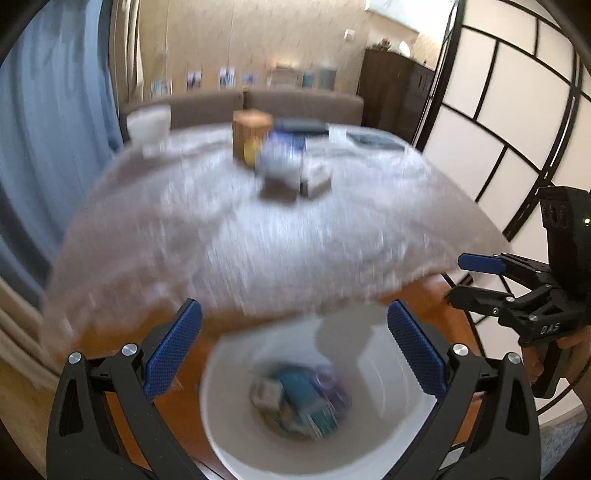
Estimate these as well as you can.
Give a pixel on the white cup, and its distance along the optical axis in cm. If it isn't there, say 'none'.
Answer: (148, 126), 27.9cm
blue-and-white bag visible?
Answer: yes
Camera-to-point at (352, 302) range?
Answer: The distance between the lens and the point at (352, 302) is 18.2cm.
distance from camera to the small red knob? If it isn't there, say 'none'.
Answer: none
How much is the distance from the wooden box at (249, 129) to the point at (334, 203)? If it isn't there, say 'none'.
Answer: The distance of the wooden box at (249, 129) from the point at (334, 203) is about 16.4cm.
